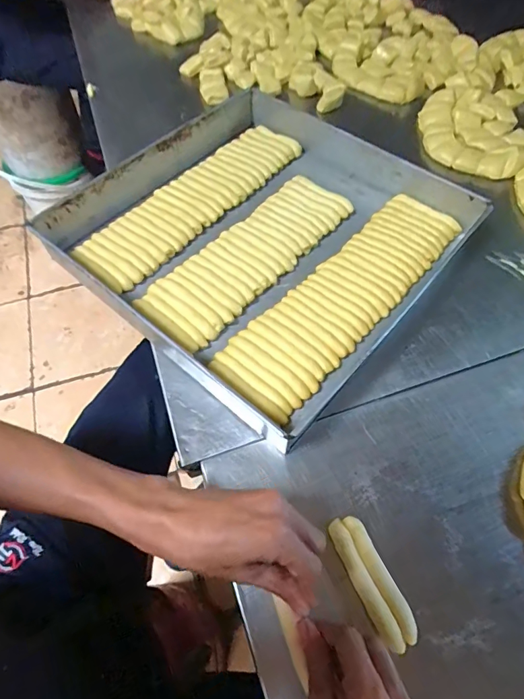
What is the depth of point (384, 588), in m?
0.34
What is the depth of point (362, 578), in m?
0.34
